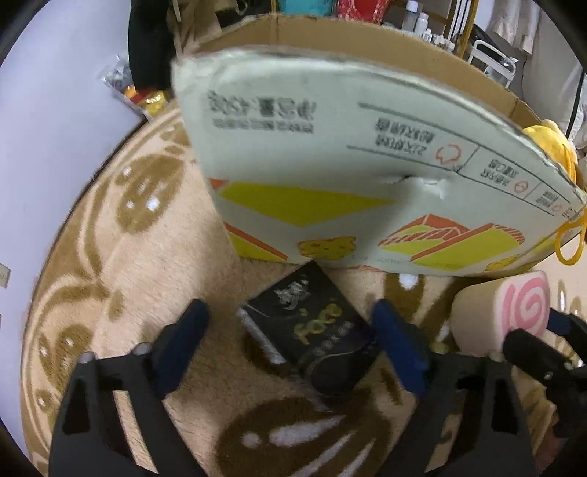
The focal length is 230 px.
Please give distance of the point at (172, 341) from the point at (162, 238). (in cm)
9.1 centimeters
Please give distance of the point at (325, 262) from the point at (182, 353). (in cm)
8.6 centimeters
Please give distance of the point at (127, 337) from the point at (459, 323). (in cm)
22.0 centimeters
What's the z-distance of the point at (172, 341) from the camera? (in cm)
7.4 centimeters
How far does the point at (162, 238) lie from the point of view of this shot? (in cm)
14.3 centimeters
